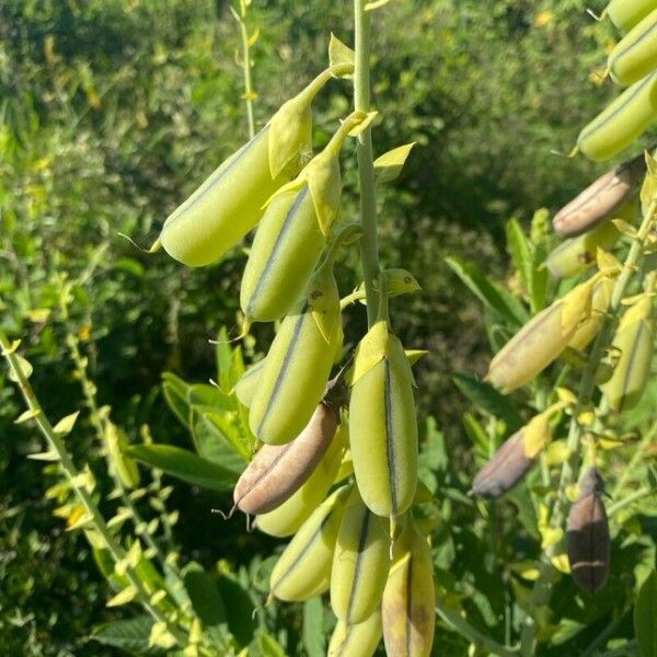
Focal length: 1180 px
depth of the yellowing pod near column 382, row 424 (cm)	22
depth of the narrow leaf near column 184, row 465 (cm)	35
depth of the ripening pod near column 292, row 235 (cm)	21
depth of the spot at pixel column 620, row 398 (cm)	30
depth of the brown dried pod near column 289, row 459 (cm)	24
